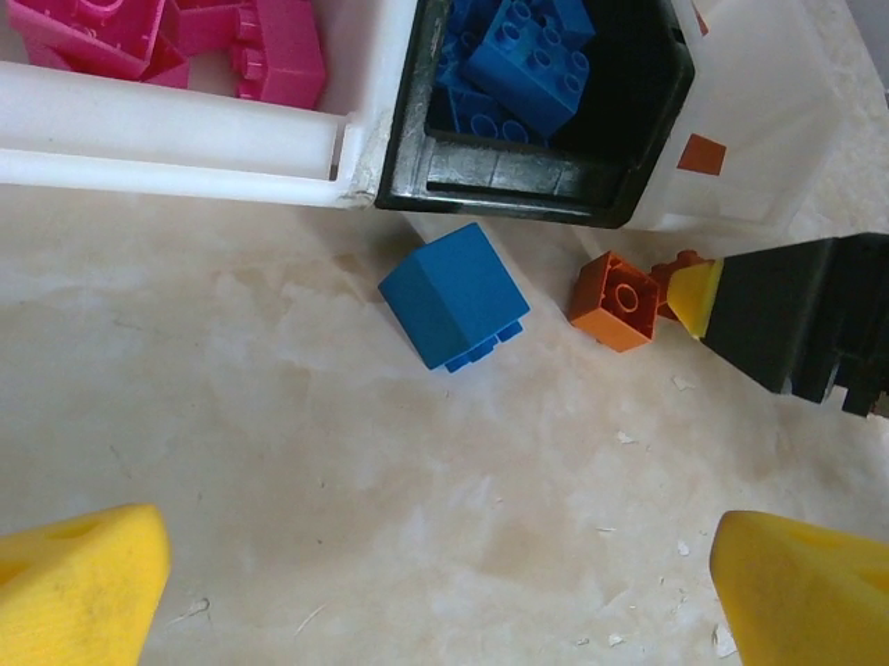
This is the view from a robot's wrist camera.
If the pink brick seen at 275,52 were exchanged with the orange-brown lego seen at 616,297, would the pink brick seen at 275,52 have to travel rightward in the camera's view? Return JSON. Answer: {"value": "yes"}
If the camera image is displayed rotated a half-turn, which side, left or right, would the square blue plastic brick seen at 452,294 be on relative to the pink brick seen at 275,52? Return JSON. Answer: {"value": "left"}
Is the orange-brown lego seen at 616,297's center x pixel coordinate less than the square blue plastic brick seen at 452,294's? Return JSON. Answer: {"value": "no"}
